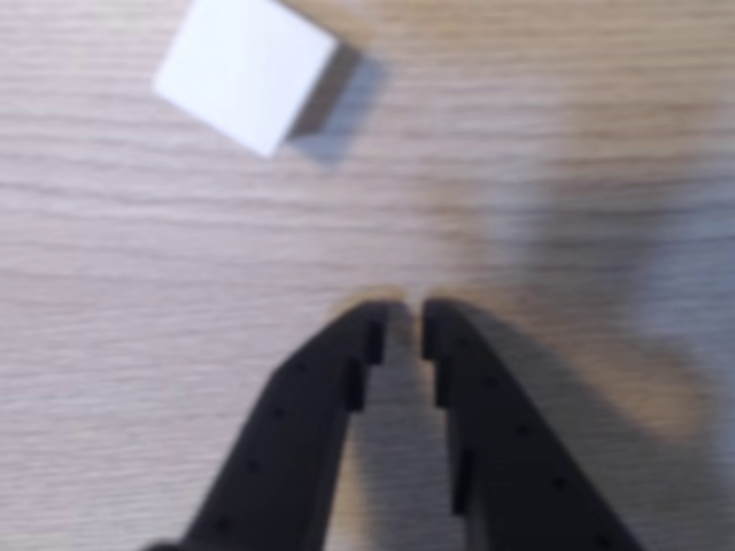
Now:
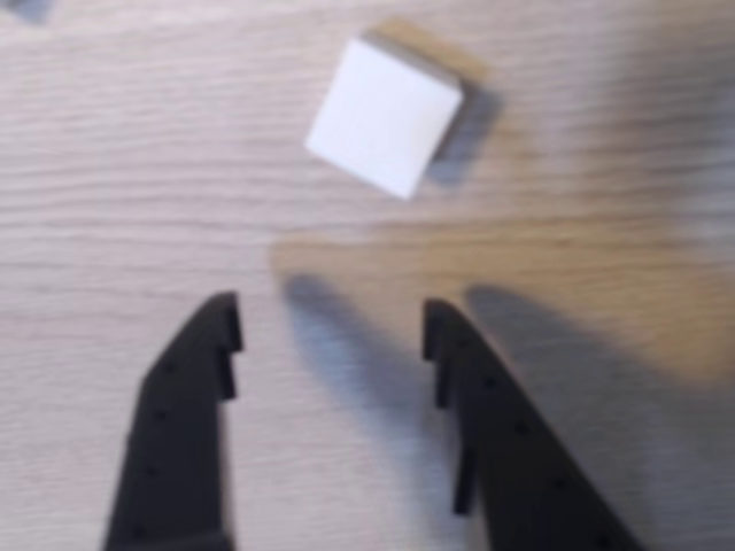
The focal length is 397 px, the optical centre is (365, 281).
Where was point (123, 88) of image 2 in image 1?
out of view
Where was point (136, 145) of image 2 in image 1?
out of view
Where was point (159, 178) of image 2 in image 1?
out of view
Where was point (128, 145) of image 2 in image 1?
out of view
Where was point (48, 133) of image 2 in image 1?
out of view
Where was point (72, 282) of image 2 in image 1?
out of view
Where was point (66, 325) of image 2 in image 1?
out of view
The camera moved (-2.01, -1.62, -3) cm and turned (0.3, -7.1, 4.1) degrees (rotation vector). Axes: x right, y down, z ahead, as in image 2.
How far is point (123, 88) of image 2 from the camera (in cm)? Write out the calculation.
Match in image 1: out of view, so can't triangulate
Depth by eye ≈ 12.1 cm
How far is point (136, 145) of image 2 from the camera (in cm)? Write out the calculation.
Match in image 1: out of view, so can't triangulate
Depth by eye ≈ 12.6 cm
